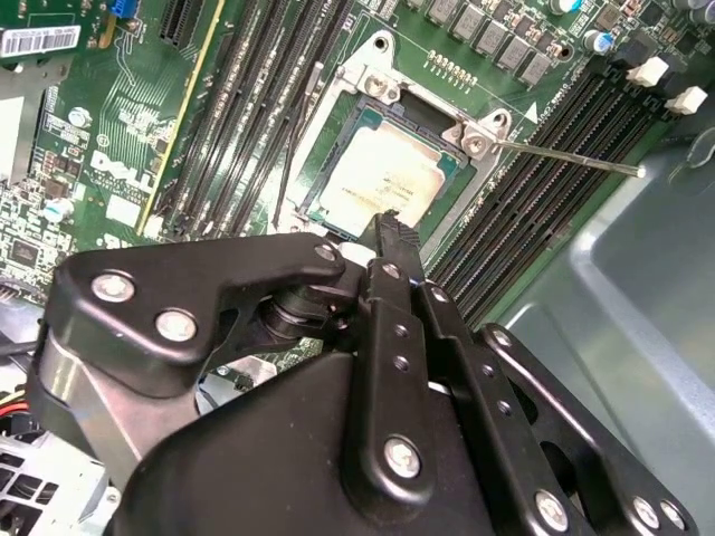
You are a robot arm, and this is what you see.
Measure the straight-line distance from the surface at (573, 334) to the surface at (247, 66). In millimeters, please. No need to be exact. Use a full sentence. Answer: The vector from the surface at (573, 334) to the surface at (247, 66) has a length of 167 mm.
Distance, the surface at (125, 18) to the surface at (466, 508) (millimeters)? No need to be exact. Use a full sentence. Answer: Going straight from the surface at (125, 18) to the surface at (466, 508) covers 187 mm.
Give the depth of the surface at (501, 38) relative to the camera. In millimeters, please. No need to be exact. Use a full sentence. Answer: From the viewpoint of this photo, the surface at (501, 38) is 156 mm away.
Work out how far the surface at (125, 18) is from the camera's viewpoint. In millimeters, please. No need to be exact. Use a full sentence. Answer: The distance from the camera to the surface at (125, 18) is 160 mm.
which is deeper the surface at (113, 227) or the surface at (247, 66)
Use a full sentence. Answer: From the camera's viewpoint, the farther of the surface at (113, 227) and the surface at (247, 66) is the surface at (113, 227).
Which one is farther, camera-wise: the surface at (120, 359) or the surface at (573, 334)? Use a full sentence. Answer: Between the surface at (573, 334) and the surface at (120, 359), the one that lies farther from the camera is the surface at (573, 334).
